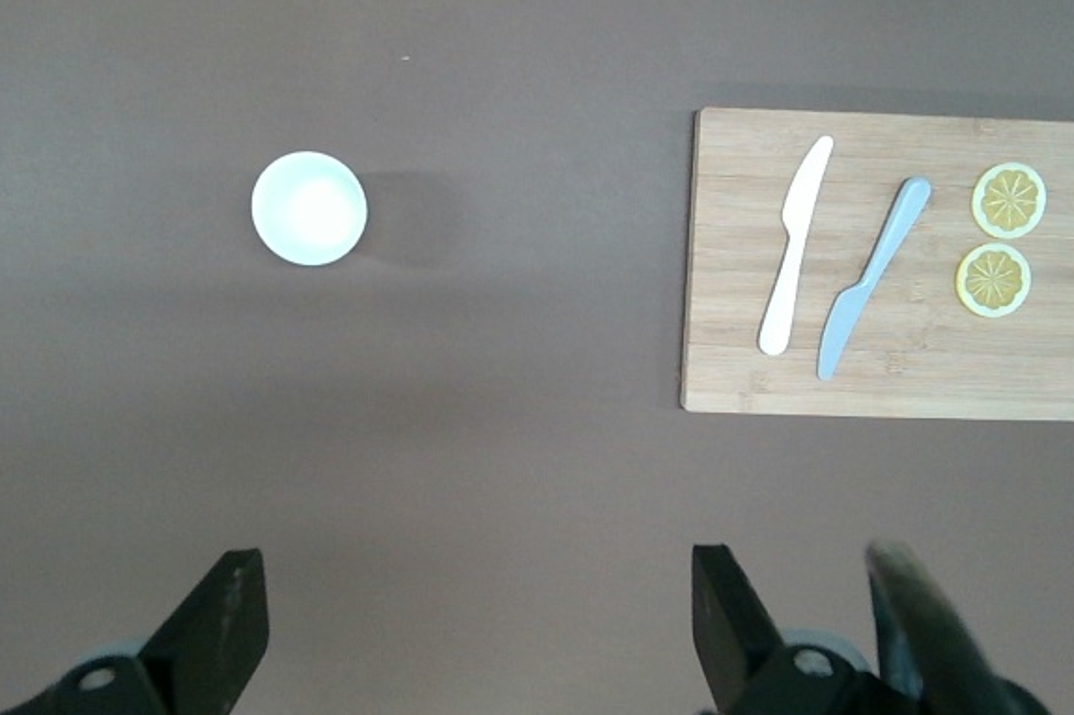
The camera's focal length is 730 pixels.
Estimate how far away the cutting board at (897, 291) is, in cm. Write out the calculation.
Actual size ≈ 23.7 cm
Edges: (892, 414), (905, 116)
Size in the image = √((905 − 892)² + (414 − 116)²) = 298 px
Depth = focal length × actual size / size in the image = 730 × 23.7 / 298 = 58.1 cm
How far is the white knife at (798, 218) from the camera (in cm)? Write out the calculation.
Actual size ≈ 17.0 cm
Edges: (767, 354), (816, 141)
Size in the image = √((816 − 767)² + (354 − 141)²) = 219 px
Depth = focal length × actual size / size in the image = 730 × 17.0 / 219 = 56.7 cm
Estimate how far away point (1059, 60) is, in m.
0.567
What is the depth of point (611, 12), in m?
0.558
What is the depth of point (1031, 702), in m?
0.095
